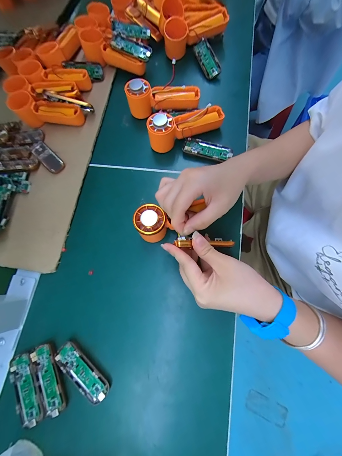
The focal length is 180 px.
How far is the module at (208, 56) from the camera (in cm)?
36.5
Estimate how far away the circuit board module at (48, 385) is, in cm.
24.2
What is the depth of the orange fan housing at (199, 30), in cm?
38.2
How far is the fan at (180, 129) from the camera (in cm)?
31.2
